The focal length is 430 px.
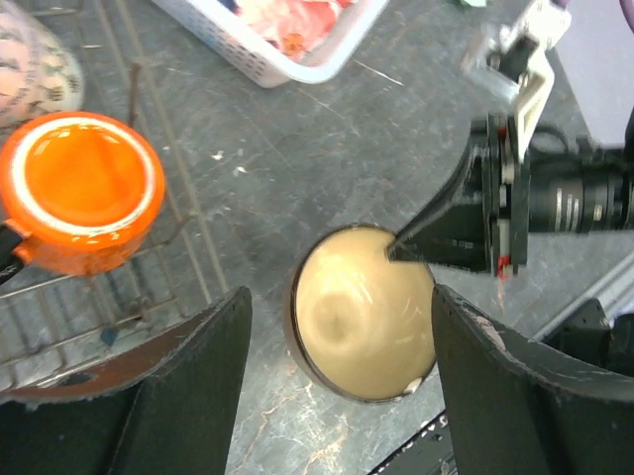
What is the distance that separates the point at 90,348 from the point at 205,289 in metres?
0.10

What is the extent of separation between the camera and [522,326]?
0.55m

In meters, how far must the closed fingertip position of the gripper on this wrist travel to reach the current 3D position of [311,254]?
0.15

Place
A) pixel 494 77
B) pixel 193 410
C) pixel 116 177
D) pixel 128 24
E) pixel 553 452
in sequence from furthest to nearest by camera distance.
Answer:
pixel 128 24 > pixel 116 177 > pixel 494 77 > pixel 193 410 > pixel 553 452

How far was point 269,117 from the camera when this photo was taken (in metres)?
0.45

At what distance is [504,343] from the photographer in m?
0.09

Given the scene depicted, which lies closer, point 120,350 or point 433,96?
point 120,350

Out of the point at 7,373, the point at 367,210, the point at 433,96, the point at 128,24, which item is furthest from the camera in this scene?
the point at 433,96

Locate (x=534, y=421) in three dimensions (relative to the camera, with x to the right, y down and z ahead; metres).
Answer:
(0.035, 0.030, 0.066)

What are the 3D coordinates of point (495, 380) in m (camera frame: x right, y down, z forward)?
(0.036, 0.029, 0.083)

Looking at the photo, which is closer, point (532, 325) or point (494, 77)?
point (494, 77)

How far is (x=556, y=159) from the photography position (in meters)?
0.26

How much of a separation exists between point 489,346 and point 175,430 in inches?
2.55

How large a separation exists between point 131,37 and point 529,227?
0.38 m

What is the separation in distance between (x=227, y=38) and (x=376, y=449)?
1.385 ft

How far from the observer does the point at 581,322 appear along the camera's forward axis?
0.58 meters

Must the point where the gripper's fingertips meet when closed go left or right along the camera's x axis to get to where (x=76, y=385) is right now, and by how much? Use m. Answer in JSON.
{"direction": "left", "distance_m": 0.046}

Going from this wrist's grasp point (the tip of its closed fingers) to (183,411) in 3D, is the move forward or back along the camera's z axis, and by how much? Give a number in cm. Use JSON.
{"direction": "back", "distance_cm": 6.2}

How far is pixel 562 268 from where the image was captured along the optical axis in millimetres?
598

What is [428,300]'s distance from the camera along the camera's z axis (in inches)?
13.40

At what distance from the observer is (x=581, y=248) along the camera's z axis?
624 millimetres

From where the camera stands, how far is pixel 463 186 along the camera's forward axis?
0.28m

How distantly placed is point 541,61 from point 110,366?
9.58 inches

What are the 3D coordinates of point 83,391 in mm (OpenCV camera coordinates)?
(-34, 22, 64)

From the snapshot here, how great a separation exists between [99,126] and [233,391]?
200 millimetres

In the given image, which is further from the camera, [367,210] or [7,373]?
[367,210]

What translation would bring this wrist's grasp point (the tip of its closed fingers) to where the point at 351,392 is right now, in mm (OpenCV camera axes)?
(15, 86, 140)
